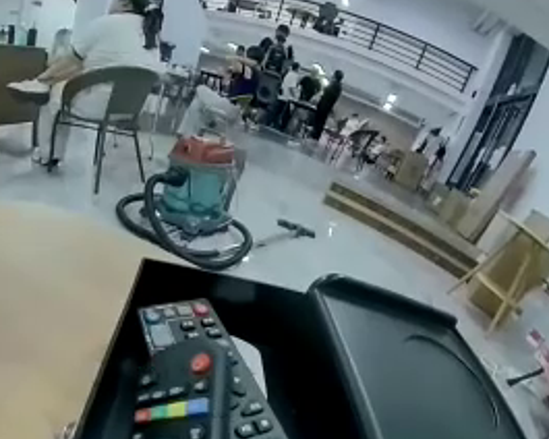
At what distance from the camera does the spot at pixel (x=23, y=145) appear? ~6.6 feet
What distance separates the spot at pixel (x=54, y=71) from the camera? ~5.1 feet
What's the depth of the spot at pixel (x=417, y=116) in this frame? ~25.6 feet
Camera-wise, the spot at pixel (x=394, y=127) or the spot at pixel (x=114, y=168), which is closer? the spot at pixel (x=114, y=168)
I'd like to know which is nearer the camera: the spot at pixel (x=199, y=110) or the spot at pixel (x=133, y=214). the spot at pixel (x=133, y=214)
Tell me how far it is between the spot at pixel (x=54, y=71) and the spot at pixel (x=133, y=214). ~3.2 feet
